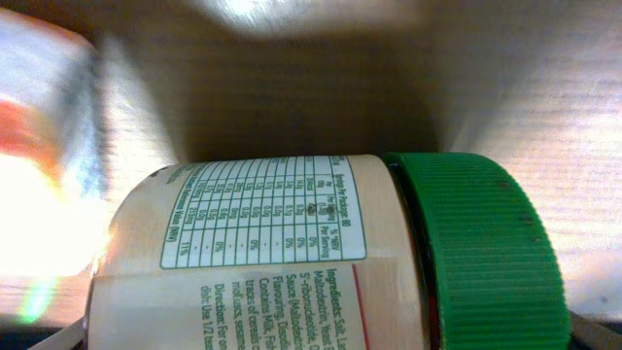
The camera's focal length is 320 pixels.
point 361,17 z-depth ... 0.062 m
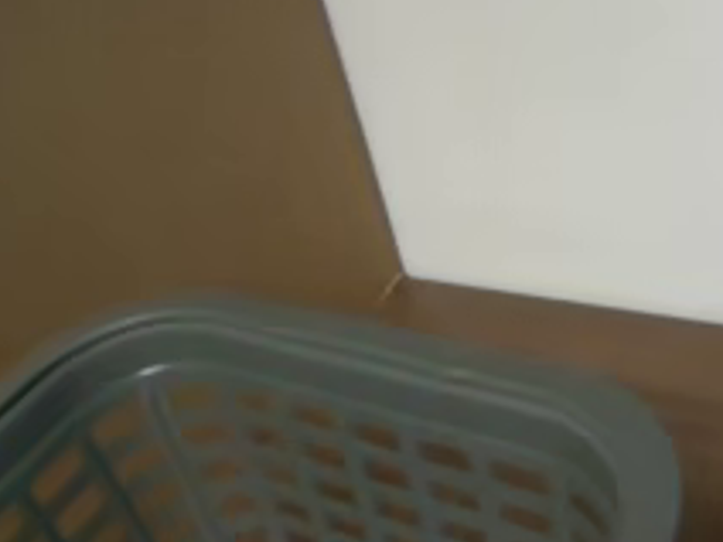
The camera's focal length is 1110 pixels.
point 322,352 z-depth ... 0.456 m
